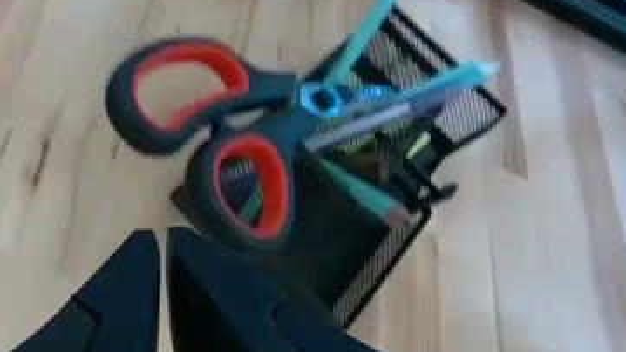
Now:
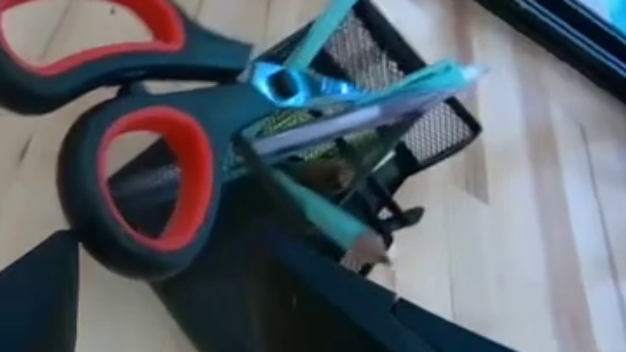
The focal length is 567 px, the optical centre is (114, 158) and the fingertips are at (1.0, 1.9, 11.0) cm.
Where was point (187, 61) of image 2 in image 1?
[252, 98]
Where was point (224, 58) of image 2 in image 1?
[277, 89]
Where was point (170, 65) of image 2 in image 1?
[241, 104]
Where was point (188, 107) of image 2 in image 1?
[261, 132]
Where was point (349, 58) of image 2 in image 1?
[380, 60]
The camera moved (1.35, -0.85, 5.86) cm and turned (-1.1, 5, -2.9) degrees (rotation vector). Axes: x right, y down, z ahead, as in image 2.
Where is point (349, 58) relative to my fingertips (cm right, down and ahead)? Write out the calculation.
In image 1: (380, 60)
Lens distortion: small
With the camera's turn undone = (380, 60) rotated by (1.1, -5, 2.9) degrees = (327, 64)
Shift in x = 327 - 349 = -22 px
Pixels from centre = 327 - 114 = 213 px
Depth = (focal length × move right - pixels from centre × move ahead) / shift = (567 × 1.35 - 213 × 5.86) / (-22) = (765.45 - 1248.18) / (-22) = -482.73 / (-22) = 21.9 cm
Right of the camera = (x - centre x) × depth / focal length = (349 - 114) × 21.9 / 567 = 9.1 cm
Down from the camera = (y - centre y) × depth / focal length = (58 - 158) × 21.9 / 567 = -3.9 cm
From the fingertips = (right, down, depth) - fingertips = (9.1, -3.9, 21.9) - (1.0, 1.9, 11.0) = (8.1, -5.8, 10.9) cm
Between the fingers? no
